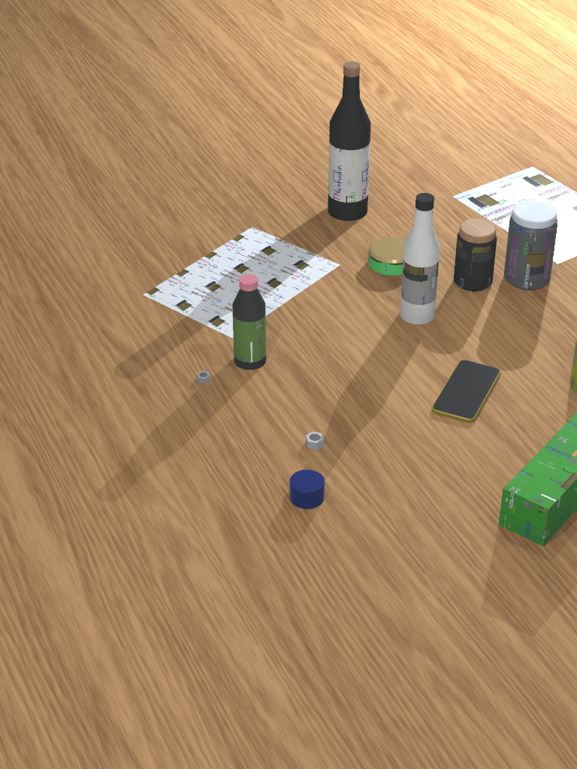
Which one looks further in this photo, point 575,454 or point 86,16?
point 86,16

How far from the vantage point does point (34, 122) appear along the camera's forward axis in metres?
3.079

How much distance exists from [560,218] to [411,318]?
46.3 centimetres

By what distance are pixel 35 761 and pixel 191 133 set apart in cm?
162.3

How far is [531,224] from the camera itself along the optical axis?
248.4 centimetres

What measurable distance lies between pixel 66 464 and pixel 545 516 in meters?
0.714

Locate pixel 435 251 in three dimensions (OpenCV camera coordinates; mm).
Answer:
(243, -220, 2405)

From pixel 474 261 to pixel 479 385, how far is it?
0.940ft

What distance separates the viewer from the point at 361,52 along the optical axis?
335.4cm

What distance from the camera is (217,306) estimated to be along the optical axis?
8.281 feet

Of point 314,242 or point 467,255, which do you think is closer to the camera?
point 467,255

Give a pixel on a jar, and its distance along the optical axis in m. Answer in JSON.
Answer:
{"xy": [475, 254], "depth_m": 2.511}

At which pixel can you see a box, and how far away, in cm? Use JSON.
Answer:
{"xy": [544, 489], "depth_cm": 203.6}

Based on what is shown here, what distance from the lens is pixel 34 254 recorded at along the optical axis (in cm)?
266.1

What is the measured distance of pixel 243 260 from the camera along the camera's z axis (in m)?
2.642

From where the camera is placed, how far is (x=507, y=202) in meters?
2.810

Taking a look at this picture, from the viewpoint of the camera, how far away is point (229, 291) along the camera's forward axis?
2.562 m

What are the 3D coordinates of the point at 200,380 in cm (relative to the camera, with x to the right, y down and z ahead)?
(-14.1, -0.7, 234.6)
